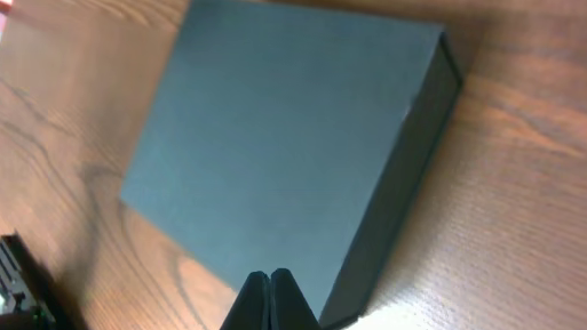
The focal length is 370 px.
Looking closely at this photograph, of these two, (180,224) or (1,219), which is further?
(1,219)

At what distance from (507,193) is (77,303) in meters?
0.492

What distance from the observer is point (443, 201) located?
0.837 feet

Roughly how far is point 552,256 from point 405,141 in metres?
0.111

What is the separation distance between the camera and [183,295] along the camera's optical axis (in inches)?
14.28

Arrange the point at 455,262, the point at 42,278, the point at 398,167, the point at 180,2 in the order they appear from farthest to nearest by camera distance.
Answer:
1. the point at 42,278
2. the point at 180,2
3. the point at 455,262
4. the point at 398,167

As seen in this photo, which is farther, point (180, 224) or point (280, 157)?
point (180, 224)

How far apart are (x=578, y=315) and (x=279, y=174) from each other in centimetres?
18.0

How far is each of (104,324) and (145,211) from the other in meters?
0.233

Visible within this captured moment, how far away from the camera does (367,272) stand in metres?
0.243

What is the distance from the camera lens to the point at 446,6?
0.271m

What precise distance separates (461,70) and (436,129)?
0.049 m

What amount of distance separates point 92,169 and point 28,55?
0.344 m

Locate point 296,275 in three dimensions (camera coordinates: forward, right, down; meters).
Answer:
(0.210, 0.002, 0.062)

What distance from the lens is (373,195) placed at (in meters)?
0.195

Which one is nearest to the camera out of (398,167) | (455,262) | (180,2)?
(398,167)

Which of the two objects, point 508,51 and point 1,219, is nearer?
point 508,51

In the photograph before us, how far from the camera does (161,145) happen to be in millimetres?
285

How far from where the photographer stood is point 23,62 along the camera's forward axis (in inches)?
25.67

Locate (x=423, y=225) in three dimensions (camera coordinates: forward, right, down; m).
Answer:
(0.259, 0.088, 0.041)

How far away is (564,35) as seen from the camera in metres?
0.234

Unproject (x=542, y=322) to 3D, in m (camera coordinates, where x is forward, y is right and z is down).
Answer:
(0.220, 0.140, 0.089)

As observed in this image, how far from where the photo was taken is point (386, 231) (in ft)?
0.779
